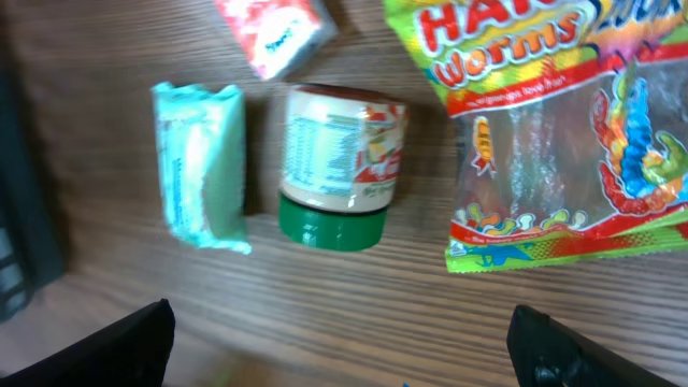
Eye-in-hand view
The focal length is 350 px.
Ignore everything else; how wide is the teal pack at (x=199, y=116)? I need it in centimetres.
6.3 centimetres

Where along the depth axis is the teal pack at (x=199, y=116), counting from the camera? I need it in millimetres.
233 millimetres

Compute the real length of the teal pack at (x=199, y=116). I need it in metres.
0.117 metres

